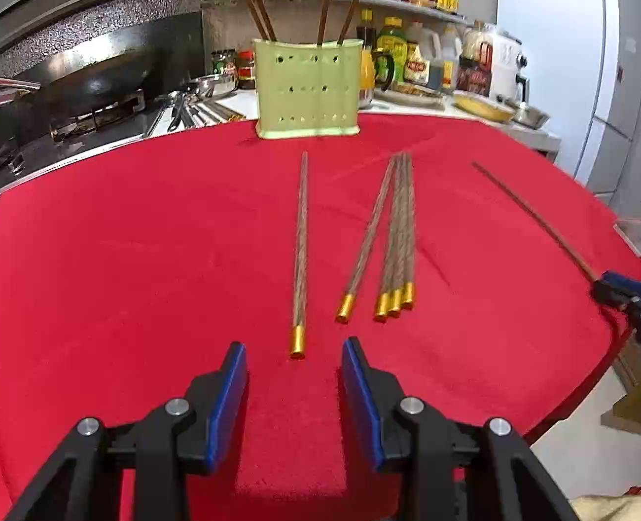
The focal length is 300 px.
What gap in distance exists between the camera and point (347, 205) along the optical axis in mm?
248

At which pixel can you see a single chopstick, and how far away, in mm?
[301,250], 200 mm

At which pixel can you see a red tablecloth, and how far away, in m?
(96, 265), 0.182 m

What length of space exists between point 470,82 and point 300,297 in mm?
922

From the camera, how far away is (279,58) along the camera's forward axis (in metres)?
0.306

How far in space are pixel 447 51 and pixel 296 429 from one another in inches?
42.58

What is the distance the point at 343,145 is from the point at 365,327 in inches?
10.53

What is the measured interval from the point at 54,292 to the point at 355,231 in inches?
9.12

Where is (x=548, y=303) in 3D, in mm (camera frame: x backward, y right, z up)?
(-176, 169, -28)

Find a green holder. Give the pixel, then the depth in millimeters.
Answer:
(307,87), 335 millimeters

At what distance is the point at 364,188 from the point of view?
0.273 meters

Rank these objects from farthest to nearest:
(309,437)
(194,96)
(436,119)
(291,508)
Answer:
(194,96) > (436,119) > (309,437) > (291,508)

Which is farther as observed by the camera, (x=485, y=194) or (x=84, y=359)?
(x=485, y=194)

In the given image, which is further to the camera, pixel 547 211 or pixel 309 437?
pixel 547 211

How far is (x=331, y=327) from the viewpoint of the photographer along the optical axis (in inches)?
6.18

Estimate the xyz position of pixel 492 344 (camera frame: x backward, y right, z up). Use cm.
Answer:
(-15.1, 10.1, -4.6)

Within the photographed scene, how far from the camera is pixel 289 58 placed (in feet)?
1.000

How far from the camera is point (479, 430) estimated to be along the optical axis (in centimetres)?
6.7

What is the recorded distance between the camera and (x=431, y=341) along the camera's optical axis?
152mm

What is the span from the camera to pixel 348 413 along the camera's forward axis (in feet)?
0.398
